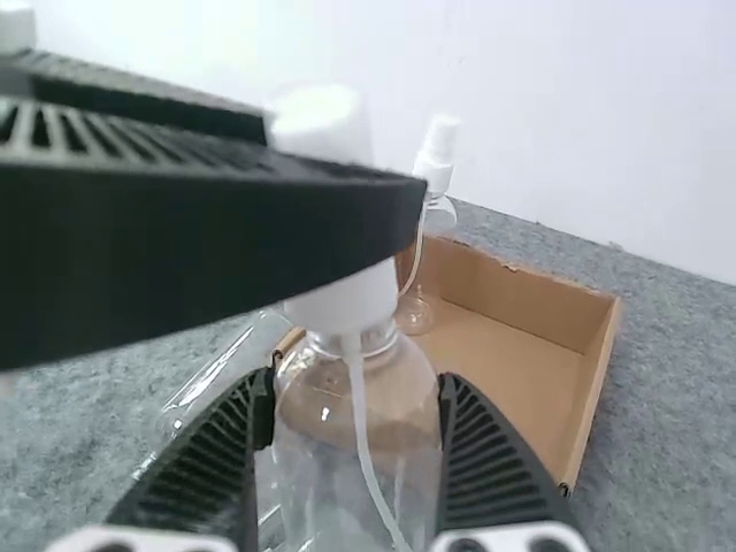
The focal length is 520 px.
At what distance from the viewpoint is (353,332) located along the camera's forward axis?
0.362ft

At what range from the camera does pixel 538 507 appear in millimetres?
83

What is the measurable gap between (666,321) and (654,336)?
25 millimetres

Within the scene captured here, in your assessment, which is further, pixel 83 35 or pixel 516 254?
pixel 83 35

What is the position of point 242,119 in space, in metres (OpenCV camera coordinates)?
(-0.027, -0.031, 0.101)

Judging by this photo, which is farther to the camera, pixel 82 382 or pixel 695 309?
pixel 695 309

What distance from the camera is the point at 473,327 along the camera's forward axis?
37.4cm

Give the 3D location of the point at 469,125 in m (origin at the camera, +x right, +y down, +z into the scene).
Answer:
(0.085, -0.142, 0.489)

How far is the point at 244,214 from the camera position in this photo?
0.06 m

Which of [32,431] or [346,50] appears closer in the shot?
[32,431]

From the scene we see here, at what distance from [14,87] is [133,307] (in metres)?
0.05

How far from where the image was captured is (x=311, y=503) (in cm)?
12.8

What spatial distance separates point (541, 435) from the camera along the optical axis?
0.30 meters

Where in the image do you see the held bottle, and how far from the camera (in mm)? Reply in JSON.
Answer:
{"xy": [355, 443], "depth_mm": 118}

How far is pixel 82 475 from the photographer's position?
263 mm

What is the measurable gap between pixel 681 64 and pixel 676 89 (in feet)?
0.06

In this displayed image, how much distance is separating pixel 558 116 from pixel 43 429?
1.431 feet

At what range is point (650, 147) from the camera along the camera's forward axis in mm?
428
